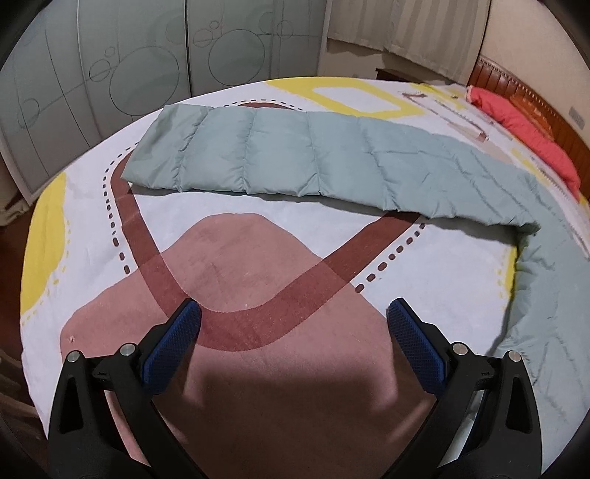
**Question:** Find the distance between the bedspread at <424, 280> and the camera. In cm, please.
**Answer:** 12.1cm.

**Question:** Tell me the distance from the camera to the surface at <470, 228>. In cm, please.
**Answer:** 15.3cm.

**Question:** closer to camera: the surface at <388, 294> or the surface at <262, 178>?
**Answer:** The surface at <388, 294>.

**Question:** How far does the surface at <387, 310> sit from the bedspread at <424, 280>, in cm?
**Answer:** 3.5cm.

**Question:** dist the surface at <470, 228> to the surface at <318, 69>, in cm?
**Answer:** 246.4cm.

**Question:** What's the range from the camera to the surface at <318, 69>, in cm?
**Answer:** 188.8cm.

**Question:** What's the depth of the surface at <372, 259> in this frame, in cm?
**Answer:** 12.7cm.

